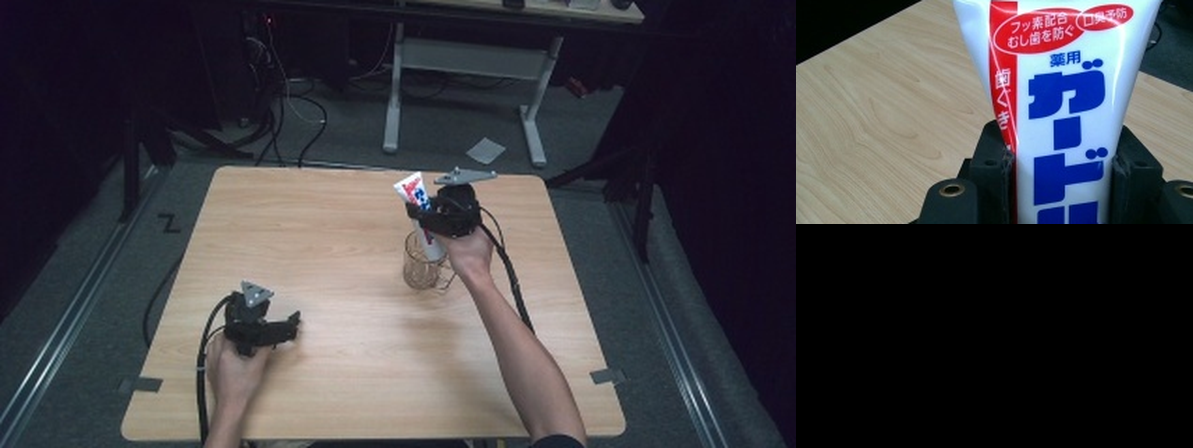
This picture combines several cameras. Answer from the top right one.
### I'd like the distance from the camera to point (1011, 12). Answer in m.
Somewhere near 0.080 m.

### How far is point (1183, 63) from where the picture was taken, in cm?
130.7 cm from the camera.

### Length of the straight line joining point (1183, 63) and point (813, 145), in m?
1.452 m or so.

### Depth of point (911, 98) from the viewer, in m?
It's 0.382 m away.

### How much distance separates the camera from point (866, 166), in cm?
31.8 cm, roughly.

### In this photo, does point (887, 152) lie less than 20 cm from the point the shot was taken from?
no

